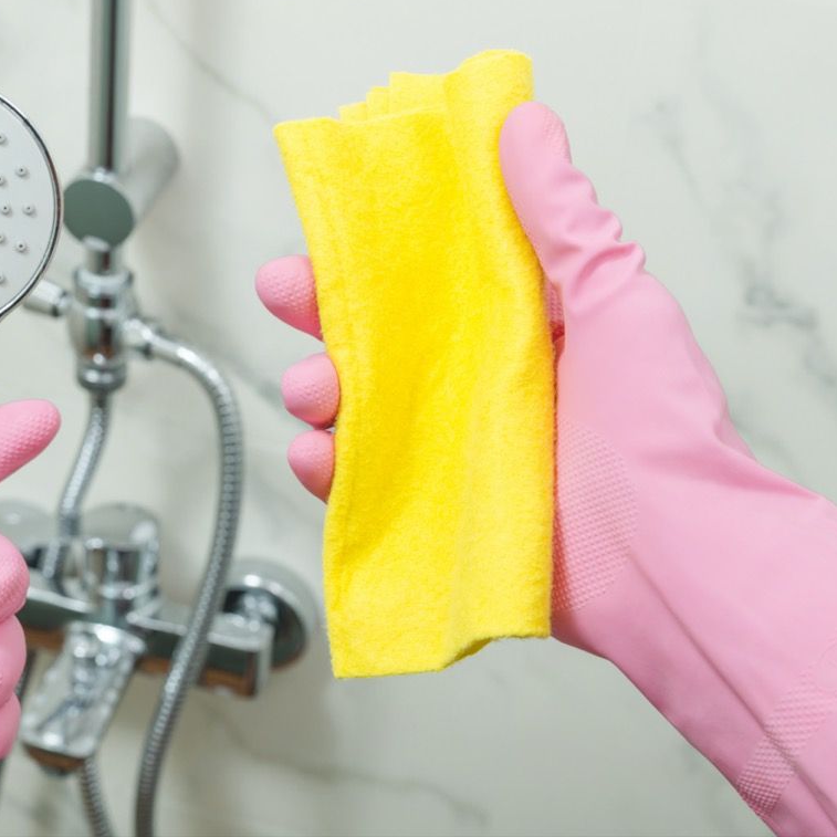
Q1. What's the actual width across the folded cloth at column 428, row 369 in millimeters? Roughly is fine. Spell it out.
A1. Seventy millimetres

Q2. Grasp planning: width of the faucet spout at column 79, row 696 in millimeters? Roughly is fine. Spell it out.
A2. Thirty-four millimetres

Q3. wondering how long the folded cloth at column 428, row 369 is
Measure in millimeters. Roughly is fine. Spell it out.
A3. One hundred ninety-four millimetres

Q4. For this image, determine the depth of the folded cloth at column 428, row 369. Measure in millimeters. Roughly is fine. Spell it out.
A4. Six hundred eighty-three millimetres

